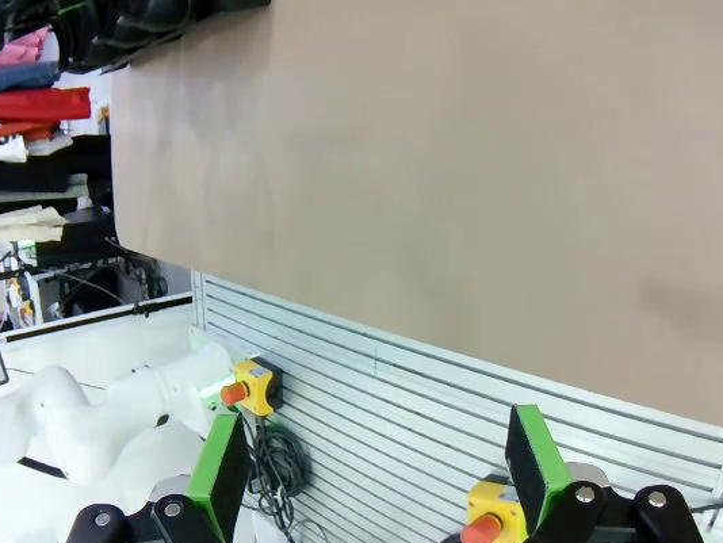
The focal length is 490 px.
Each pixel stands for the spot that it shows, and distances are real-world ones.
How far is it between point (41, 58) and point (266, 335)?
65.60 inches

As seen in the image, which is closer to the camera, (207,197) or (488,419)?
(488,419)

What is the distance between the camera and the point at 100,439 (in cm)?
70.7

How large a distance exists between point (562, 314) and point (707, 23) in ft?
0.796

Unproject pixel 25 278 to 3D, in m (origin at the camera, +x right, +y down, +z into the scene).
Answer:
(-2.033, 0.034, 2.489)

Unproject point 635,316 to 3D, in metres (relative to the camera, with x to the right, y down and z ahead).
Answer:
(0.197, 0.032, 0.316)

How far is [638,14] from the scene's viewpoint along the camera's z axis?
271mm

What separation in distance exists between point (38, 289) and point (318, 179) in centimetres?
293.8

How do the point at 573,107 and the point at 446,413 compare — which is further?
the point at 446,413

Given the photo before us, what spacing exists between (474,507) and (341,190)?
1.314ft

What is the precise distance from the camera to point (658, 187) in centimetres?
29.0

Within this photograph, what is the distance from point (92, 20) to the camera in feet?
1.763

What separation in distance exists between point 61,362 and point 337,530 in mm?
728

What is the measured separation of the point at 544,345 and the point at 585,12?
0.848 feet

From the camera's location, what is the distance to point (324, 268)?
1.727ft

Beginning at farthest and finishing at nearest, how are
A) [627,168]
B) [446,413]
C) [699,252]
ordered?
[446,413] > [627,168] > [699,252]

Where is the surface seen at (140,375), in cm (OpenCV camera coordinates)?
(-41.3, 19.3, 83.9)

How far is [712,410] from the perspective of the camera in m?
0.281

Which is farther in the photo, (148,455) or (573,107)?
(148,455)

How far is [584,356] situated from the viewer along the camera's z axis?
0.348 meters

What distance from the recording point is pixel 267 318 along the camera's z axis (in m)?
0.858

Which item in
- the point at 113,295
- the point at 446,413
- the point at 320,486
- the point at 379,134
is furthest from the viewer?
the point at 113,295

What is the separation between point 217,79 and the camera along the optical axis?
0.608 m
